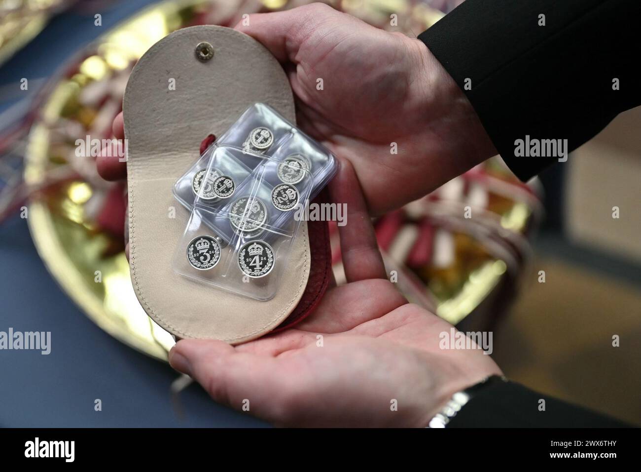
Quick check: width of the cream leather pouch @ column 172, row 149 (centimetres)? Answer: 9.5 centimeters
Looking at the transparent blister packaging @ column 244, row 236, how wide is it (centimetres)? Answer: 5.2 centimeters
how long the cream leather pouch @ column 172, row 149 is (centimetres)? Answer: 14.6 centimeters
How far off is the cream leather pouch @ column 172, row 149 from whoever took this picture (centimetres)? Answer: 41.4 centimeters
